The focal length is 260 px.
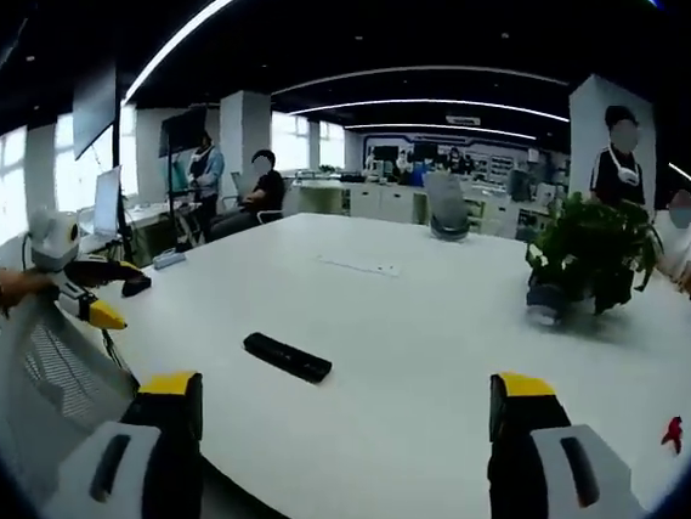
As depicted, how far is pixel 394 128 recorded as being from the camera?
5.573m

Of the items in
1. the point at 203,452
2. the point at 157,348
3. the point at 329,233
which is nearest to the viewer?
the point at 203,452

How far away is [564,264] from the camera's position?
1.365ft

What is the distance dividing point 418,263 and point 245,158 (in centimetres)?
415.3

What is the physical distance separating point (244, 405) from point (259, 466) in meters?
0.096

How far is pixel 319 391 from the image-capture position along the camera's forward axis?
31.2cm

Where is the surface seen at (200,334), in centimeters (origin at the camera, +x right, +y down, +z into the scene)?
(-27.4, 14.2, 41.4)

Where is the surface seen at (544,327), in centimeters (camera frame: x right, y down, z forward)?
(41.4, 14.1, 39.9)

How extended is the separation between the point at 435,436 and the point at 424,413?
0.127 feet

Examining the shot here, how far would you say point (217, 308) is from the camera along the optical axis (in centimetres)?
50.6

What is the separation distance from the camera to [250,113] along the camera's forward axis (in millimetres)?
3785

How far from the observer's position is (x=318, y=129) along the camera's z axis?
566.9 cm

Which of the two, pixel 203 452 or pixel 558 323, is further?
pixel 558 323

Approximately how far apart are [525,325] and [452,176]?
4.991 feet

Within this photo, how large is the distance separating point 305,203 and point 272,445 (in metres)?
3.506

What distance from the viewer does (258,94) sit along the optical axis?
148.46 inches

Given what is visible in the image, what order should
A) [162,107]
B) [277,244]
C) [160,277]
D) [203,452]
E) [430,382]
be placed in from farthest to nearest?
[162,107], [277,244], [160,277], [430,382], [203,452]

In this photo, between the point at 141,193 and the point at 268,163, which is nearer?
the point at 268,163

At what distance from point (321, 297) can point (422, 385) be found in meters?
0.308

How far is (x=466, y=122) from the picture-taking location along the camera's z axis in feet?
15.047

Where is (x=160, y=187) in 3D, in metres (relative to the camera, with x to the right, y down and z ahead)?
(-3.401, -1.326, 3.681)

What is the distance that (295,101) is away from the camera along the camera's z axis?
4.663m

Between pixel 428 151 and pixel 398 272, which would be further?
pixel 428 151
